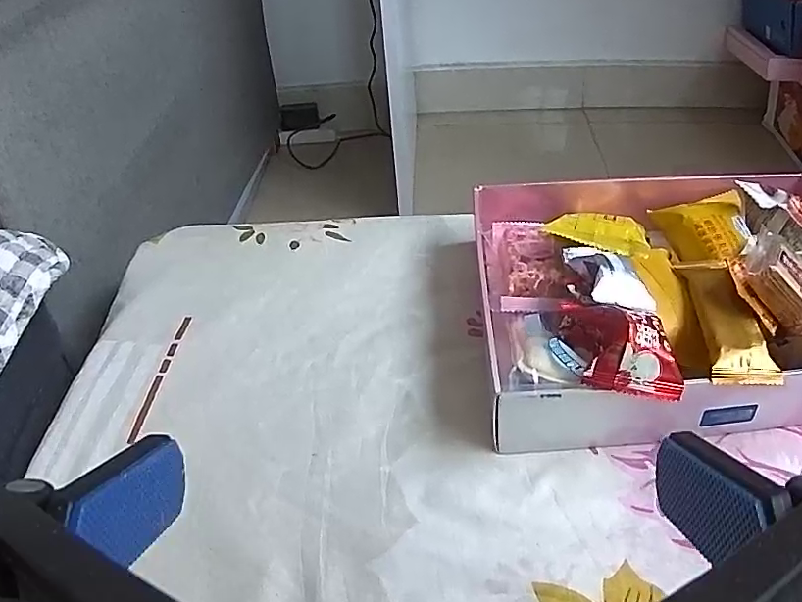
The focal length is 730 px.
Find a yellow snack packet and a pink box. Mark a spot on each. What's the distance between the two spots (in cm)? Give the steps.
Yellow snack packet: at (619, 234), depth ≈ 43.1 cm
Pink box: at (536, 420), depth ≈ 35.7 cm
Difference in the image plane ≈ 11.5 cm
Depth difference = 43.1 − 35.7 = 7.4 cm
Total distance = √(difference in the image plane² + depth difference²) = √(11.5² + 7.4²) = 13.7 cm
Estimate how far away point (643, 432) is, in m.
0.36
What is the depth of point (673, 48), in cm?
131.4
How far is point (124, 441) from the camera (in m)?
0.40
